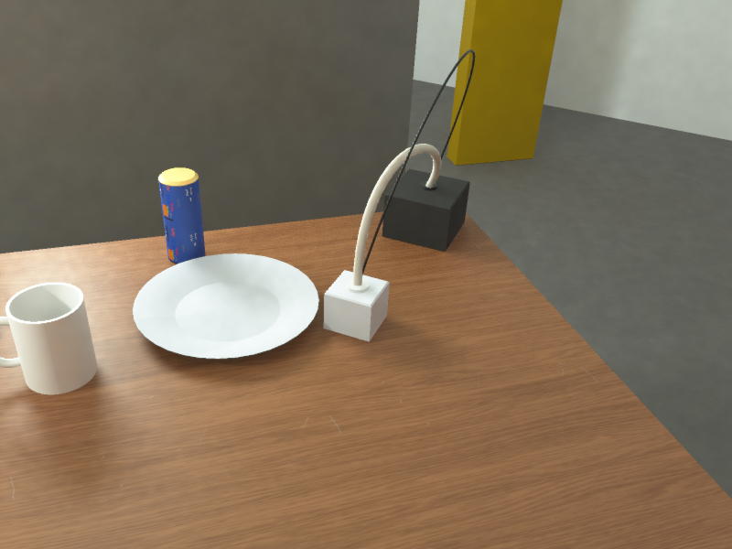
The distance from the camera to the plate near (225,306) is 0.930 m.
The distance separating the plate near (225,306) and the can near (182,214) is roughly 0.145 m.
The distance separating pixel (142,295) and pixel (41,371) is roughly 0.184 m.
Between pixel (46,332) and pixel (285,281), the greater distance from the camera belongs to pixel (285,281).
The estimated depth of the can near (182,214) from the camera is 0.965 m.
